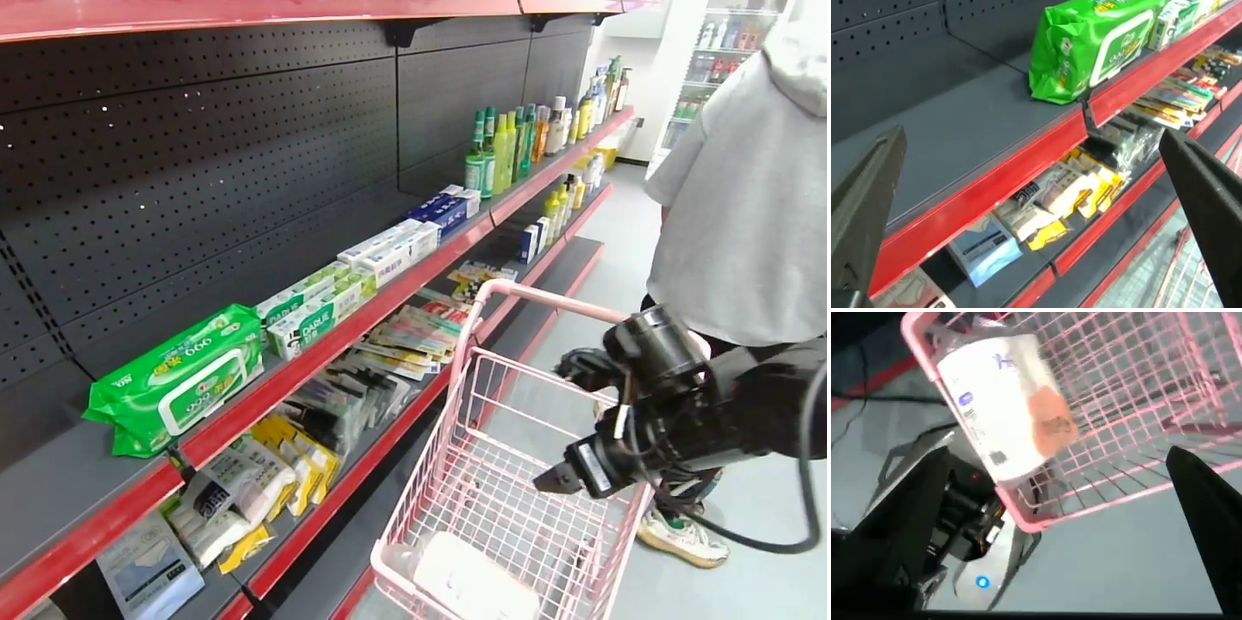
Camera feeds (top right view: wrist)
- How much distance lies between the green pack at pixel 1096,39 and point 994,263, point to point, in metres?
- ~0.498 metres
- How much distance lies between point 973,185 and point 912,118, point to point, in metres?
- ~0.132 metres
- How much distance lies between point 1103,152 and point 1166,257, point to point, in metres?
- ~0.645 metres
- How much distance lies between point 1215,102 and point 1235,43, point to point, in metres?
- ~0.509 metres
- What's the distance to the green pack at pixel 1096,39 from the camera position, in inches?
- It's about 14.0 inches away.
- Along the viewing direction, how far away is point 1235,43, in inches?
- Close to 58.1 inches.
